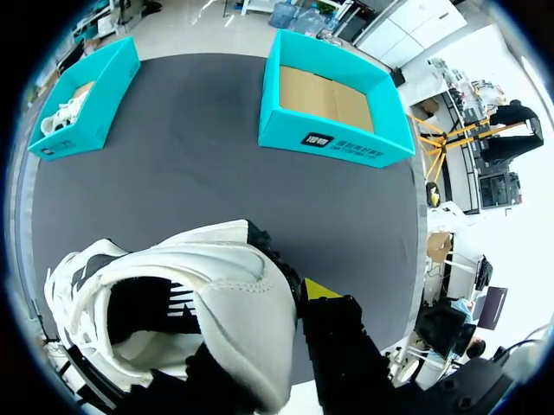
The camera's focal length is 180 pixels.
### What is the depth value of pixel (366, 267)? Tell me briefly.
Approximately 17.9 inches.

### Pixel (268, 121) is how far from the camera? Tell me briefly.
11.2 inches or so.

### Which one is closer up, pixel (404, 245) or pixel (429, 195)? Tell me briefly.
Pixel (404, 245), I think.

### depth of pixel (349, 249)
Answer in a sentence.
The camera is 17.2 inches from pixel (349, 249).

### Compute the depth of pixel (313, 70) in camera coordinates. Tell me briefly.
Maybe 16.8 inches.

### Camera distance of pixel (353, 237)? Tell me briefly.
Roughly 17.5 inches from the viewpoint.

